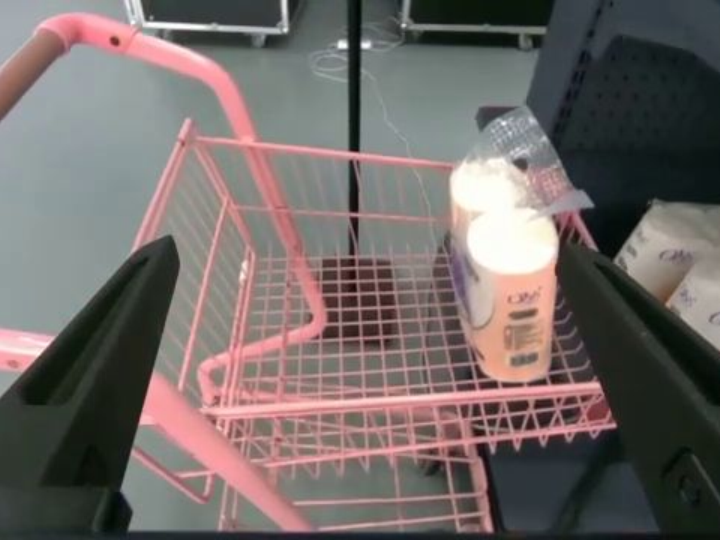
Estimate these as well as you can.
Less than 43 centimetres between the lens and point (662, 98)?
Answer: no
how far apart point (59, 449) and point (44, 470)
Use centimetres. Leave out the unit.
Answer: 0.4
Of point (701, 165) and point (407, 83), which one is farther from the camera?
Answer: point (407, 83)
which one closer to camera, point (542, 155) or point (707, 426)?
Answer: point (707, 426)
